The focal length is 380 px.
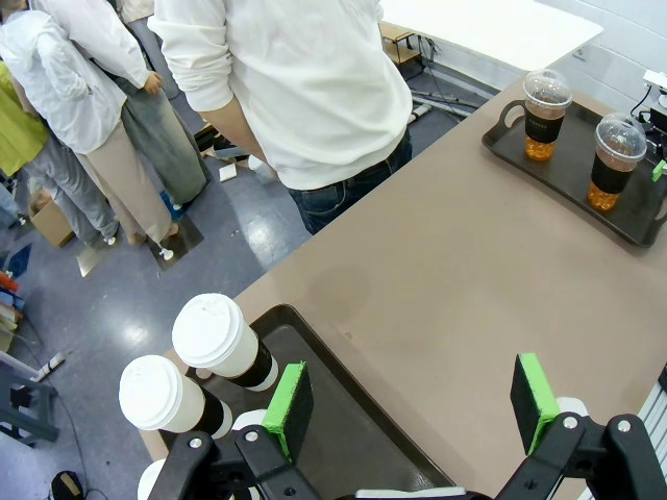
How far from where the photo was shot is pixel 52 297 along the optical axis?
2043 millimetres

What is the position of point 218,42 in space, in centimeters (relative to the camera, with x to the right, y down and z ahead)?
(-18.0, -33.5, 50.9)

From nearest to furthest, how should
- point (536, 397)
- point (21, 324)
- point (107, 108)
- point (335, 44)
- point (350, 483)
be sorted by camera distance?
point (536, 397), point (350, 483), point (335, 44), point (107, 108), point (21, 324)

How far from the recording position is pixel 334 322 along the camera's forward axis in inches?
22.27

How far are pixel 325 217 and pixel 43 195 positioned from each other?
95.09 inches

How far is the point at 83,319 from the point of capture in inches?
73.46

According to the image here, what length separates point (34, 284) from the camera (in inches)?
85.40

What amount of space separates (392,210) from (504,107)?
0.351 m

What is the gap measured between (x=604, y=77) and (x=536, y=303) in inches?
79.83

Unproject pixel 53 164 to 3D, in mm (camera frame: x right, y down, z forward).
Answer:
(-1519, -497, 1613)

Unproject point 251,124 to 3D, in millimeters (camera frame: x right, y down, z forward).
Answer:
(-154, -247, 673)

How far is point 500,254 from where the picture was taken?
0.562 meters

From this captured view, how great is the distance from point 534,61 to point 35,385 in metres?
2.587

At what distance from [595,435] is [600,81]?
2.434 metres

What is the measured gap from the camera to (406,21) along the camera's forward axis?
3.728ft

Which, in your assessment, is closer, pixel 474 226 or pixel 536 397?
pixel 536 397

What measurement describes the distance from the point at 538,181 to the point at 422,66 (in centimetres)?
227.7

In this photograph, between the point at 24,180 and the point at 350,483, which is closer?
the point at 350,483

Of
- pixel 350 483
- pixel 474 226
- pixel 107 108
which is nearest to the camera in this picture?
pixel 350 483

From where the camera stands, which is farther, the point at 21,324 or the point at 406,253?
the point at 21,324

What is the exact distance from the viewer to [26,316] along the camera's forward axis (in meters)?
2.021

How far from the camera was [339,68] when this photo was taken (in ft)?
1.893

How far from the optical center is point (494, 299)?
1.721ft
